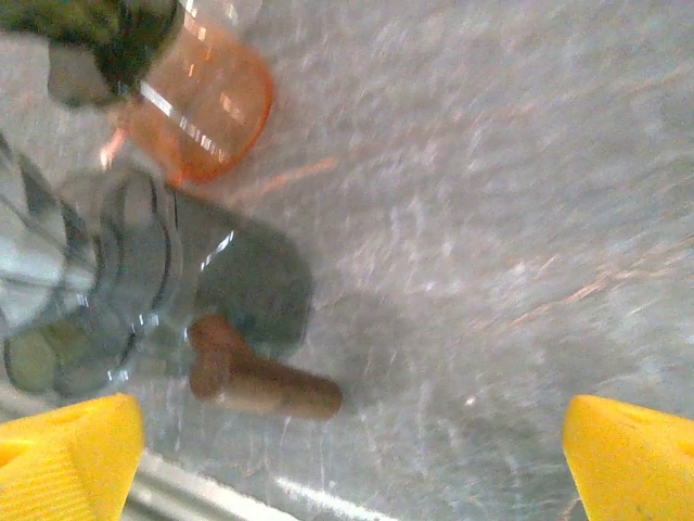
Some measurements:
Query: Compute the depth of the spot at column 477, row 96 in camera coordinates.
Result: Around 22.8 centimetres
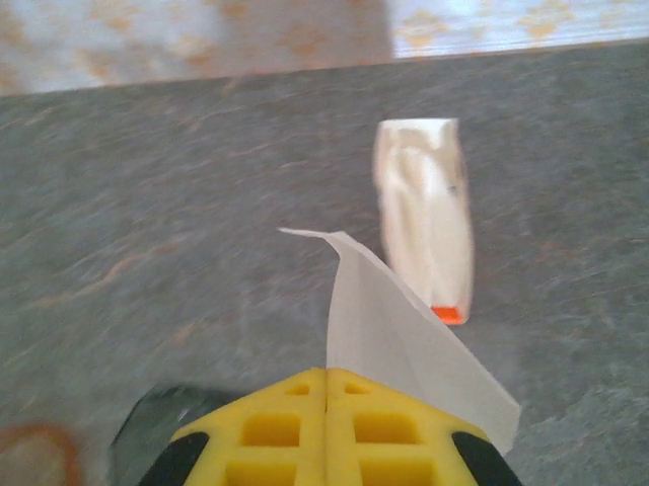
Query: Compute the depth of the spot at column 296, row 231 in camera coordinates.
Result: Around 41.9 centimetres
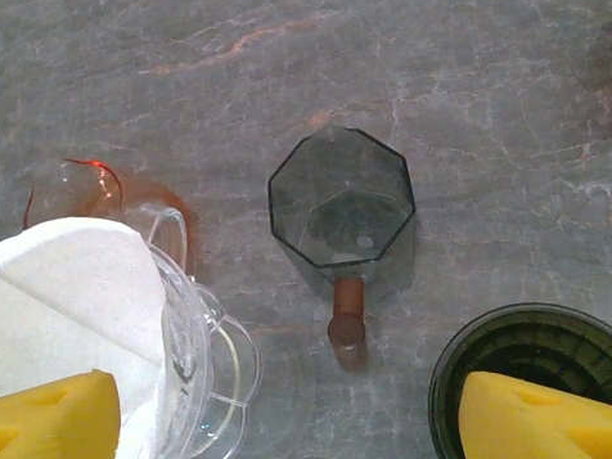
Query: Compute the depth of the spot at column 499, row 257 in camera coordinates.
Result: Around 34.5 centimetres
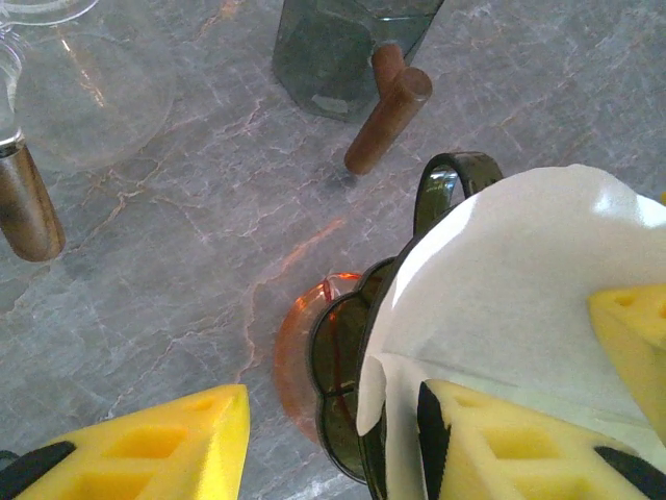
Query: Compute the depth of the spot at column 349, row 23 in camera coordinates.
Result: Around 20.5 centimetres
